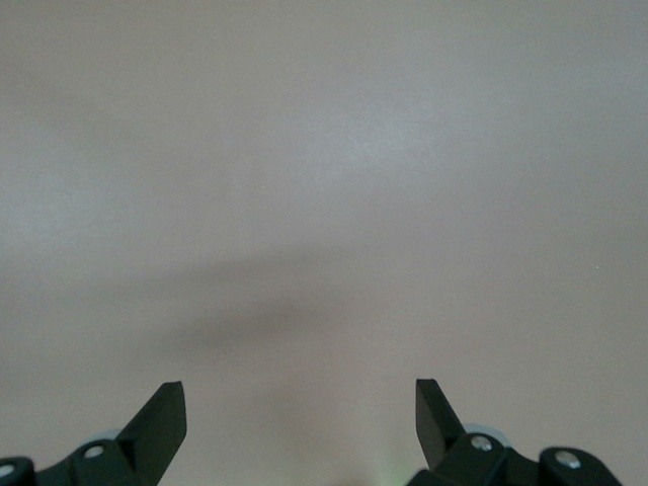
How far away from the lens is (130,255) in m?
0.631

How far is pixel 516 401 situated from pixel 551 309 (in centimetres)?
17.2

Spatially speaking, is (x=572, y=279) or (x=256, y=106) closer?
(x=256, y=106)

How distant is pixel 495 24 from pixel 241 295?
569 millimetres

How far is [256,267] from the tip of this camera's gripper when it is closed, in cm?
48.3

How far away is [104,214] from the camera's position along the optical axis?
2.038 feet

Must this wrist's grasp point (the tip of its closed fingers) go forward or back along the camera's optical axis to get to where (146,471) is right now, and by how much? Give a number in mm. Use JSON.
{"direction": "back", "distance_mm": 43}

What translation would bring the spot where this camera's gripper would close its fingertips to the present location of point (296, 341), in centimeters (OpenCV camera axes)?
(-4.0, 10.3, 49.1)

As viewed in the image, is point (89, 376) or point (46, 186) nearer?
point (46, 186)

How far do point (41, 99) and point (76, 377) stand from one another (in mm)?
453

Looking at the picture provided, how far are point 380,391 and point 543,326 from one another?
0.965ft

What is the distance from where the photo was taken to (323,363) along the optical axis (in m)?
0.661

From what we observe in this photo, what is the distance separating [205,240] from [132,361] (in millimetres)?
247

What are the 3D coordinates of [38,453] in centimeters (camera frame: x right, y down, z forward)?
(-50.6, 36.7, 68.4)

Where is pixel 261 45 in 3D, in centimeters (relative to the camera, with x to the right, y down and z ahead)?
(-9.7, -29.8, 58.1)

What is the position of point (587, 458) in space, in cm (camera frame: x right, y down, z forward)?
(6.3, 5.2, 9.4)

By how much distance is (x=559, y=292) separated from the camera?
2.102 feet

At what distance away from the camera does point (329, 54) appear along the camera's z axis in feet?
1.911

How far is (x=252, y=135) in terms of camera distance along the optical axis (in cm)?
60.2

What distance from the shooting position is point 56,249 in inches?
24.77

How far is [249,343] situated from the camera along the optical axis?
2.150ft

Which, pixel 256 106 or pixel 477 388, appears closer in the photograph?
pixel 256 106

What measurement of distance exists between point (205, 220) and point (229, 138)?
0.134 meters

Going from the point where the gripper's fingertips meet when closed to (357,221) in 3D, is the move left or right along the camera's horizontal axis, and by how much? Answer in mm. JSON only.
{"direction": "right", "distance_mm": 60}

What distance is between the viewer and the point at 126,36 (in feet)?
1.900
